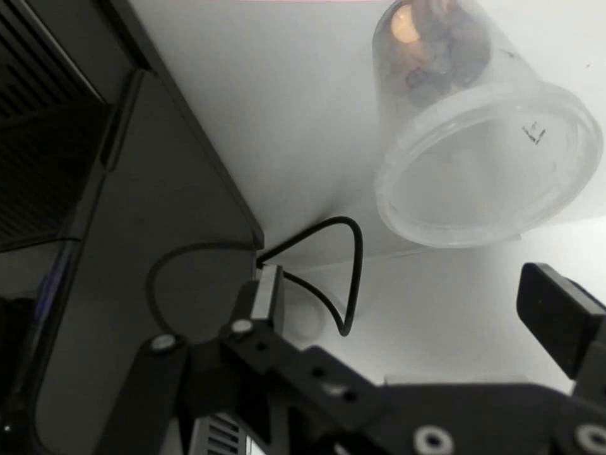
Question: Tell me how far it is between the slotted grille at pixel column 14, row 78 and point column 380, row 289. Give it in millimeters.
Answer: I'd say 375 millimeters.

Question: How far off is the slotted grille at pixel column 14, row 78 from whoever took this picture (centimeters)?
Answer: 21.2 centimeters or so.

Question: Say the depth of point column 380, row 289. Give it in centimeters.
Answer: About 47.7 centimeters.

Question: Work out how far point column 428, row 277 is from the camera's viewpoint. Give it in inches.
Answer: The depth is 18.5 inches.

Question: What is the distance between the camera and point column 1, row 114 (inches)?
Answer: 9.0 inches or so.

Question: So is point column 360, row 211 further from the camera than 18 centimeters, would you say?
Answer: yes

